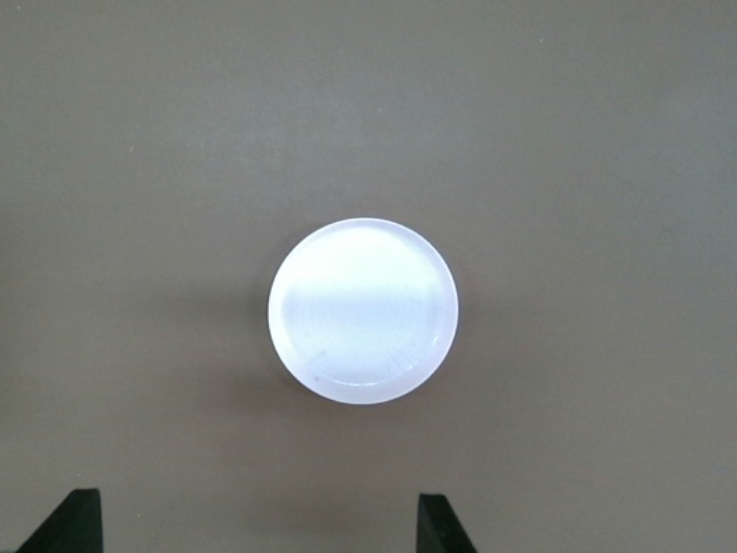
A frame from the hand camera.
### If the end effector travels 61 cm straight along where it's pointed, does it stop short of the white plate at (362,297)? Reply YES or NO.
NO

### Gripper-frame vertical error to the white plate at (362,297)? Answer in a sentence.
Move 2.9 cm up.

### Before grasping the white plate at (362,297), should you move the gripper right? Reply YES or NO.
YES

